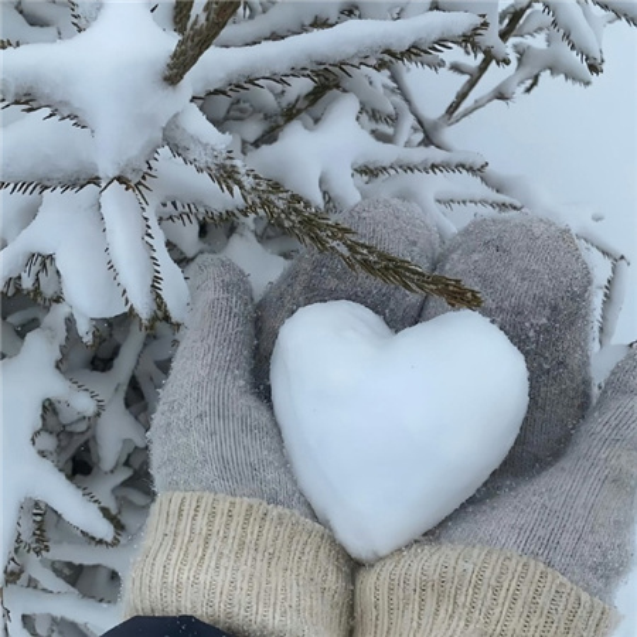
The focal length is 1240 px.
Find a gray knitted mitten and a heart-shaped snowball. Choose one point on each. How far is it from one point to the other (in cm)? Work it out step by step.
Gray knitted mitten: at (218, 402), depth ≈ 61.1 cm
Heart-shaped snowball: at (392, 418), depth ≈ 58.0 cm
Offset across the image ≈ 8.4 cm
Depth offset = 61.1 - 58.0 = 3.1 cm
Straight-line distance = √(offset across the image² + depth offset²) = √(8.4² + 3.1²) = 9.0 cm
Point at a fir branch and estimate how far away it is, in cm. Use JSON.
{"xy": [330, 234], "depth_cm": 51.7}
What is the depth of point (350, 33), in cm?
51.9
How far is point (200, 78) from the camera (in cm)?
51.3
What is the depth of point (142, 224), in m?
0.56
